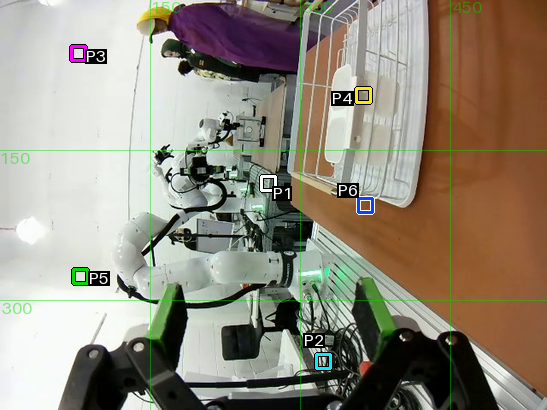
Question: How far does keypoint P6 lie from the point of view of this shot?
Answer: 0.68 meters

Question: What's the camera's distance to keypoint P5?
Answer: 3.85 meters

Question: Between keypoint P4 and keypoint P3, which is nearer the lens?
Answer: keypoint P4

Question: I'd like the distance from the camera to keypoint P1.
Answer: 2.27 meters

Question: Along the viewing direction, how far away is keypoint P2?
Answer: 0.97 meters

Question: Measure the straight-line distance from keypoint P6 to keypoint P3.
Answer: 4.73 meters

